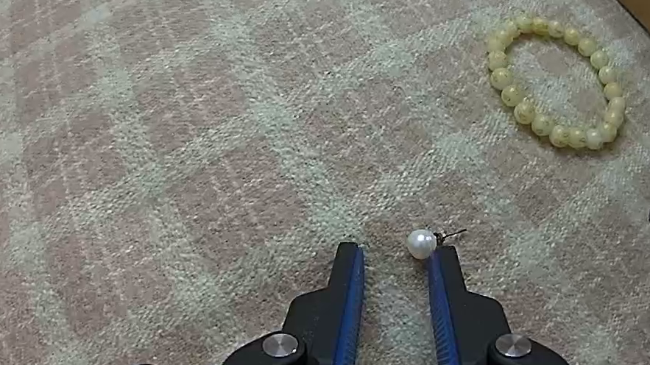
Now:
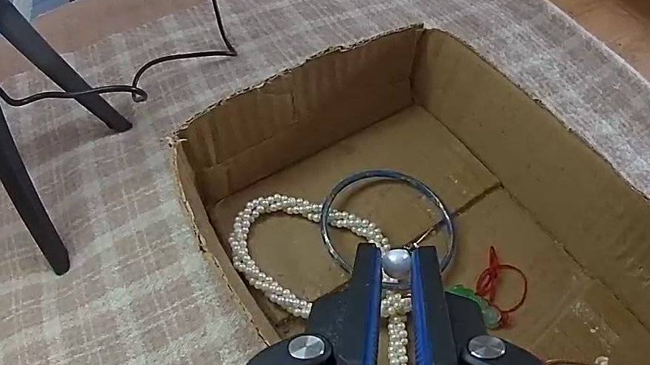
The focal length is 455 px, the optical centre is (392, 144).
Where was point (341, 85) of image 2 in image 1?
out of view
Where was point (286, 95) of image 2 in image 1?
out of view
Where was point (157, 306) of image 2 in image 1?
out of view
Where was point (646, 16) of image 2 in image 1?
out of view
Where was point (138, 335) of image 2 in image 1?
out of view
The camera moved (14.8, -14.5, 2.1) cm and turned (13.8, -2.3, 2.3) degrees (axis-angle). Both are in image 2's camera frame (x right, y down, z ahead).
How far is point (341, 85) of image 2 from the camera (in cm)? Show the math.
In image 1: out of view, so can't triangulate
Estimated depth: about 25.2 cm
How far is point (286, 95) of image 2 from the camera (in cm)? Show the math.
In image 1: out of view, so can't triangulate
Estimated depth: about 23.1 cm
